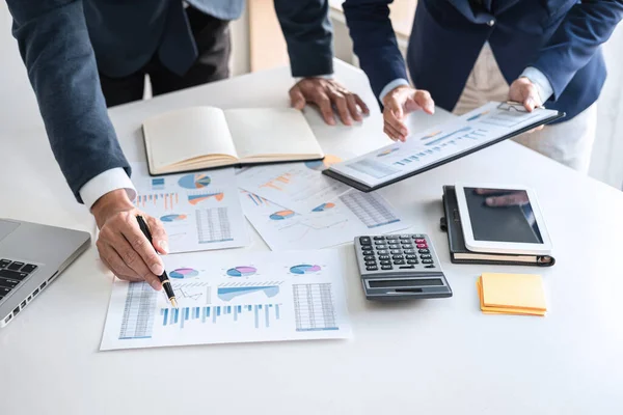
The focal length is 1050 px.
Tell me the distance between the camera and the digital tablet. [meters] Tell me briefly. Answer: The digital tablet sits about 1.39 m away.
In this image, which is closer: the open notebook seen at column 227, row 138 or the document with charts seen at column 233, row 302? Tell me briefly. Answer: The document with charts is closer.
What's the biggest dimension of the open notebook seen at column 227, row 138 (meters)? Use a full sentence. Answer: I'd put the open notebook seen at column 227, row 138 at 0.26 m.
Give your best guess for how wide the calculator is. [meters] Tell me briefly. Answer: It measures about 0.08 m.
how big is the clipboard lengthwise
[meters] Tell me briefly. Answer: 0.34 m end to end.
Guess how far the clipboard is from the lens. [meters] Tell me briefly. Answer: 1.45 m, roughly.
